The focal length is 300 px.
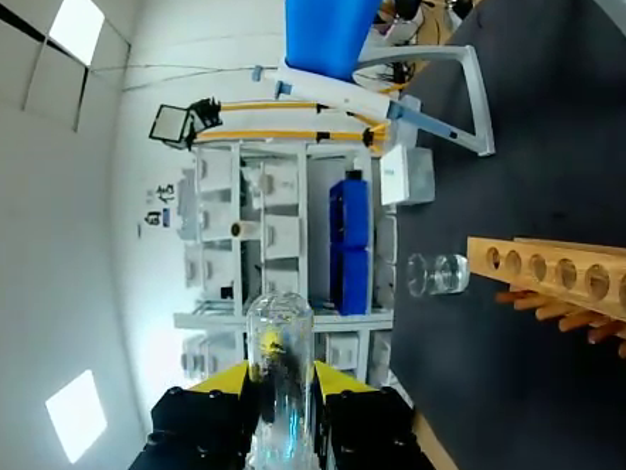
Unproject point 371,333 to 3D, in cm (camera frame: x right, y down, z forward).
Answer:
(46.3, 74.7, 218.6)

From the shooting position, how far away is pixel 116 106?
2.188m

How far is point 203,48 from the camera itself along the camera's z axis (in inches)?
89.36

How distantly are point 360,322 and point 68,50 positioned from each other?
2.902 m

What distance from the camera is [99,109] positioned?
6.321 ft

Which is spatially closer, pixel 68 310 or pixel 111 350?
pixel 68 310

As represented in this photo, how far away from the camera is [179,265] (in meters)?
2.313

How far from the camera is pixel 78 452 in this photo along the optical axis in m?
1.233

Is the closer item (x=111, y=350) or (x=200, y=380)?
(x=200, y=380)

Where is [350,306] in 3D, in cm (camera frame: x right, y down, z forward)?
(23.8, 44.1, 181.9)

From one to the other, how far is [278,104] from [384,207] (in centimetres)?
104.6

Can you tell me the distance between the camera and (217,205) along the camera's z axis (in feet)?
6.052

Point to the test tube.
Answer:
(285, 453)

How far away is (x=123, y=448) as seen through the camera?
6.338 ft

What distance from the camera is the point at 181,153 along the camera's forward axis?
2280 mm

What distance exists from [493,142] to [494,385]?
31.7cm

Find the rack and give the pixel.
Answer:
[582,286]

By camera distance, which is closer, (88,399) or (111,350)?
(88,399)

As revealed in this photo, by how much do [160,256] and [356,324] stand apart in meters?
1.680
